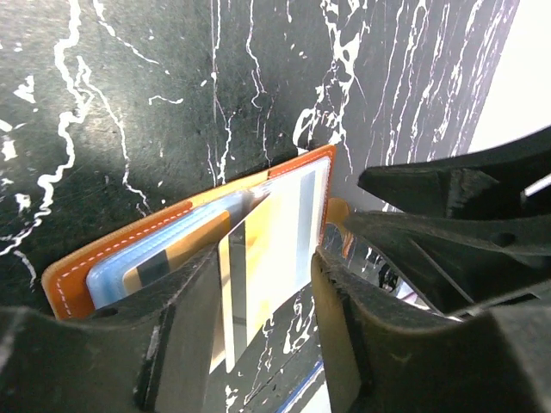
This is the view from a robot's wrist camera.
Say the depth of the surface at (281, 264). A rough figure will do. 0.20 m
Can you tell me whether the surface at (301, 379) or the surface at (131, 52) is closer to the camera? the surface at (131, 52)
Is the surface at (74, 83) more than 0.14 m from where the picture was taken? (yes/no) no
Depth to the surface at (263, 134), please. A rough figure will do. 0.16 m
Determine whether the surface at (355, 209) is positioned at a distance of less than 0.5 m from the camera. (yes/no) yes
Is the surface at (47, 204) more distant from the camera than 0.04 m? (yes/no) yes
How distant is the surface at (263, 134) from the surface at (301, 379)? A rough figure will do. 0.28 m
